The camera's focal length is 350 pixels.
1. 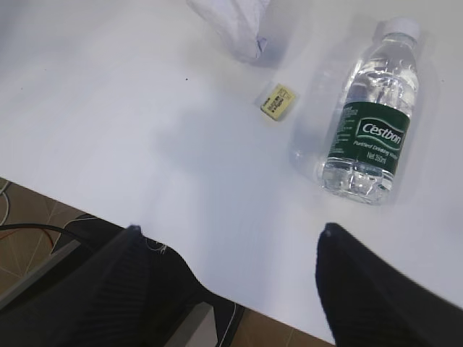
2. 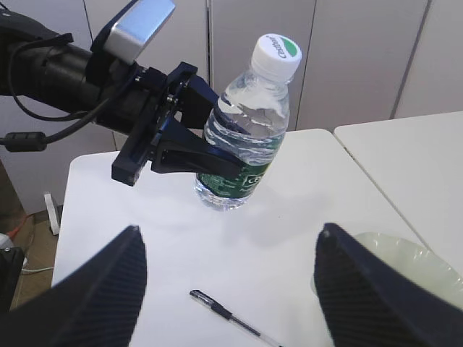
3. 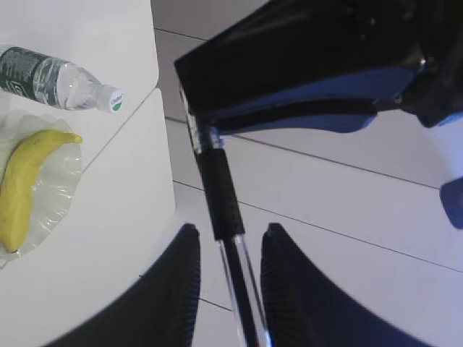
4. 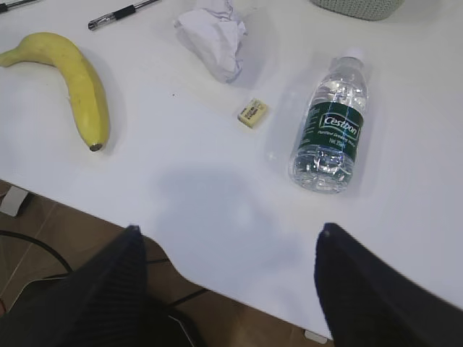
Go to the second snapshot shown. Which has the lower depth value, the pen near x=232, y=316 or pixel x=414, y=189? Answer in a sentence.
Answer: Comparing the pen near x=232, y=316 and pixel x=414, y=189, the smaller distance from the camera belongs to the pen near x=232, y=316.
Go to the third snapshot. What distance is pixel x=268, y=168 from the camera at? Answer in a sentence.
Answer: The z-distance from the camera to pixel x=268, y=168 is 160.5 cm.
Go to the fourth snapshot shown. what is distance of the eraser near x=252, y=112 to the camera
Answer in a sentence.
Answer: The eraser near x=252, y=112 appears at a camera distance of 41.8 cm.
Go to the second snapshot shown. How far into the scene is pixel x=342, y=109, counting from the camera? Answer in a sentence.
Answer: The camera is separated from pixel x=342, y=109 by 164.4 cm.
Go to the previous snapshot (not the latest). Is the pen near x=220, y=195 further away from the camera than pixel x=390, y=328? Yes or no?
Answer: Yes
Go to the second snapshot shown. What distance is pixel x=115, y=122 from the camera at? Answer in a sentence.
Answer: Judging by eye, pixel x=115, y=122 is 33.9 cm from the camera.
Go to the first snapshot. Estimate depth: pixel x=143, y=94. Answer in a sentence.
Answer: Pixel x=143, y=94 has a depth from the camera of 38.9 cm.
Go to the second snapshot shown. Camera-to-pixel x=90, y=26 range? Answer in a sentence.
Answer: The picture puts pixel x=90, y=26 at a depth of 118.4 cm.
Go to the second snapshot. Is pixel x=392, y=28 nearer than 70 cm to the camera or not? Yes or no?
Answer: No
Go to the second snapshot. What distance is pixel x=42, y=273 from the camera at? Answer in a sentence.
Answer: From the lens, pixel x=42, y=273 is about 151.8 cm away.
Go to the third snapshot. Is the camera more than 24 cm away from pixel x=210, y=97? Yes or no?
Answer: No
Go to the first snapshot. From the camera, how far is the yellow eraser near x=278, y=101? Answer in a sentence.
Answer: Measured from the camera, the yellow eraser near x=278, y=101 is 36.3 cm away.
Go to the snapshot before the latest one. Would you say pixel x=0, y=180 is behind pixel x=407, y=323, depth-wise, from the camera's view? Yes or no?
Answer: No
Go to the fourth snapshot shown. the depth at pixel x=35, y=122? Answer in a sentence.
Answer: Along the camera's viewing axis, pixel x=35, y=122 is 42.8 cm out.
